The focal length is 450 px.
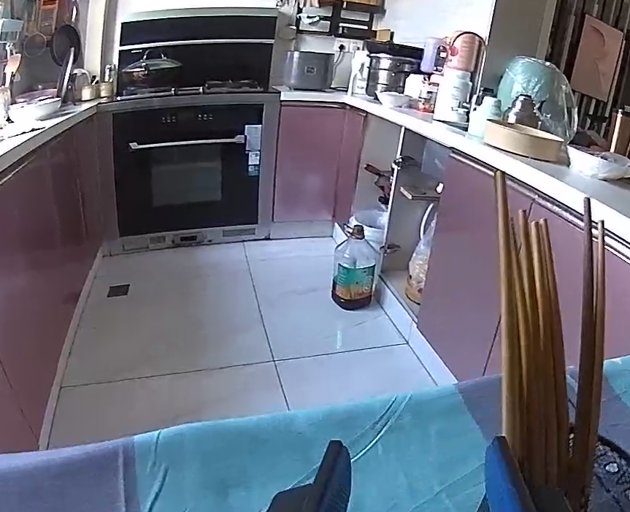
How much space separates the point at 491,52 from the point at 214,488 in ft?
5.702

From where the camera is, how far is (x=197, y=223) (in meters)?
2.258

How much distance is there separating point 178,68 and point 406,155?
1.305 m

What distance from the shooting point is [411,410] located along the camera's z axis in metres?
0.320

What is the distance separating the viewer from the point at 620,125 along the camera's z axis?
1.023 metres

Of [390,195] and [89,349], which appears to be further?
[390,195]

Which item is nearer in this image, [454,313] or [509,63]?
[454,313]

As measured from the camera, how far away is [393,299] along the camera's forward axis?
1.723 m

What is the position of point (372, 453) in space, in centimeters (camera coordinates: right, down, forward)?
(3.7, 13.5, 28.6)

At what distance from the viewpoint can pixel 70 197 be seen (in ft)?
5.355

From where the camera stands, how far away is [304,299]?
6.117 feet

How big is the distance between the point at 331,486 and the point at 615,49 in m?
4.033

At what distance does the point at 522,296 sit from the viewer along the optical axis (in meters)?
0.191

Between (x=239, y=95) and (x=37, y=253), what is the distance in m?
1.185

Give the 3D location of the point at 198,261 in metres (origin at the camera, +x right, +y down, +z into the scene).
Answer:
(-0.573, 0.010, 2.155)

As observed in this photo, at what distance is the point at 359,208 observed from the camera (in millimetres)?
2056

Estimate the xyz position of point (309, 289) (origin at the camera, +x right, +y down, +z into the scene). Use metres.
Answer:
(-0.022, 0.143, 1.937)

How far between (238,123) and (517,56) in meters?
1.266

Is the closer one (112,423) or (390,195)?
(112,423)

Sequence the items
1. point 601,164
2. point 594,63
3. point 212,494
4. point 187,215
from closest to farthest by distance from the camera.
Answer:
point 212,494
point 601,164
point 187,215
point 594,63

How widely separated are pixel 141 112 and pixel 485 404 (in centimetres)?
204.9

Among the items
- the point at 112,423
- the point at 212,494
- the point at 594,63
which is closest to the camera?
the point at 212,494

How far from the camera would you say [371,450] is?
289mm
